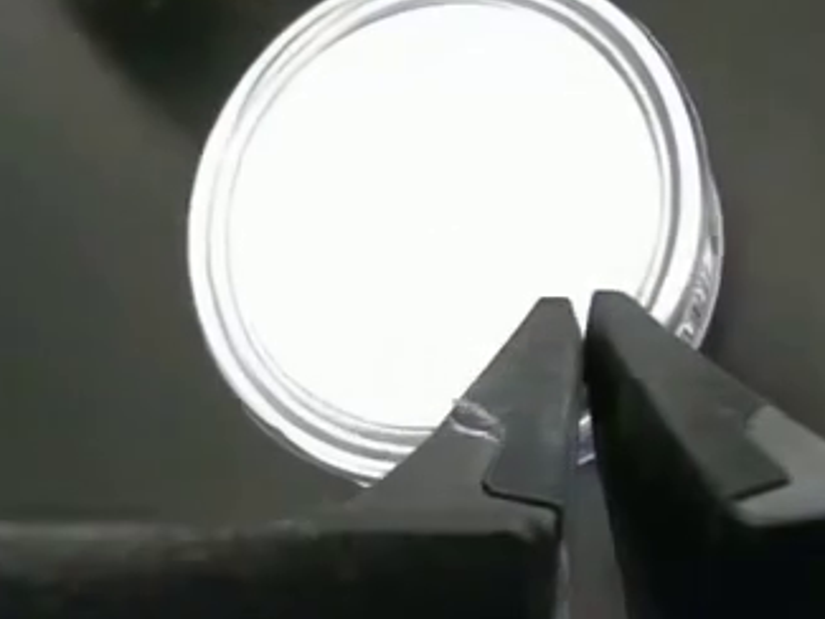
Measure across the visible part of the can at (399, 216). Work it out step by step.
Actual span ~ 7.5 cm
Edges: (195, 303), (686, 96)
Apparent span = sqrt((686 - 195)**2 + (303 - 96)**2) = 533 px
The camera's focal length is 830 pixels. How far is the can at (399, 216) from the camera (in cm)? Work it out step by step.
Depth = focal length * actual span / apparent span = 830 * 7.5 / 533 = 11.7 cm
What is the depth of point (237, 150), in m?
0.124
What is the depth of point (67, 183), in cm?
17.3
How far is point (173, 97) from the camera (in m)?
0.172
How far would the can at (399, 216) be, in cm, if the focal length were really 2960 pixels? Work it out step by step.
Depth = focal length * actual span / apparent span = 2960 * 7.5 / 533 = 41.7 cm
